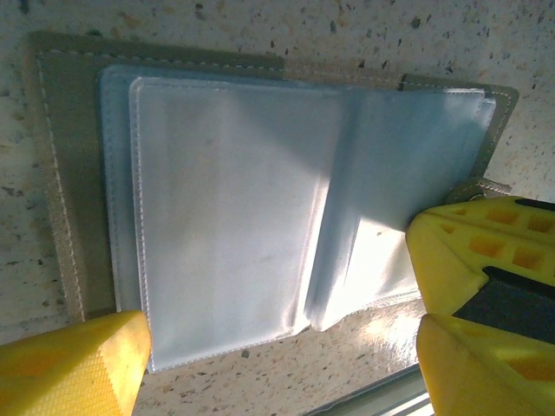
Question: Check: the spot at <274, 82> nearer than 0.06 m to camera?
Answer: no

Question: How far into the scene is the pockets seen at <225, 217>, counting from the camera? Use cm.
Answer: 9.8 cm, roughly.

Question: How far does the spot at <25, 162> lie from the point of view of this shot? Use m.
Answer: I'd say 0.079 m.

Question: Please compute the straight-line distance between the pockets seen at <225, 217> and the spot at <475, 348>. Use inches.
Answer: Best guess: 2.7 in.

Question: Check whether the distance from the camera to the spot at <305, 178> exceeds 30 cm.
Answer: no

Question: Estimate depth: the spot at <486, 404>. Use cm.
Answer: 6.4 cm, roughly.

